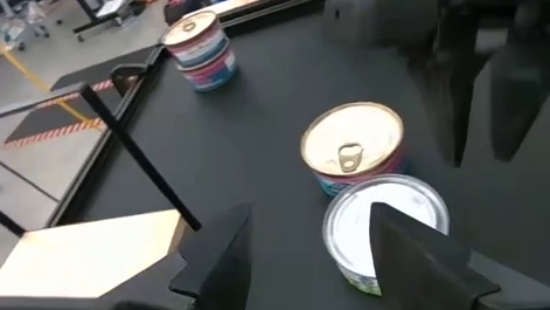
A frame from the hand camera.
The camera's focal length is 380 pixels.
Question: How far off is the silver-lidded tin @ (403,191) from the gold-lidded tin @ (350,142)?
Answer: 0.065m

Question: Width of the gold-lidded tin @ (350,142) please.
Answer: 0.086m

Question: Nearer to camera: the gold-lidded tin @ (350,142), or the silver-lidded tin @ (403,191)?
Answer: the silver-lidded tin

